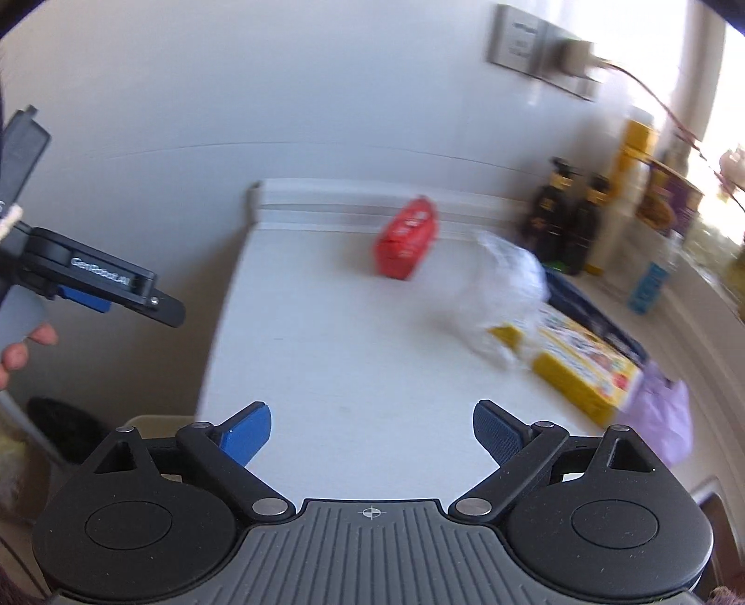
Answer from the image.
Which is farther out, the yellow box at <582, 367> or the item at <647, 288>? The item at <647, 288>.
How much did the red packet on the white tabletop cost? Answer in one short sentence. The photo can't tell us what the red packet cost.
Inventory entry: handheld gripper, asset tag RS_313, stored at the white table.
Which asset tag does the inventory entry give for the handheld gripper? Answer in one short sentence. The handheld gripper's asset tag is RS_313.
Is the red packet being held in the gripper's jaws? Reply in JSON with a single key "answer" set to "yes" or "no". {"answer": "no"}
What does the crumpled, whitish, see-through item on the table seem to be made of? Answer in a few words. Thin plastic
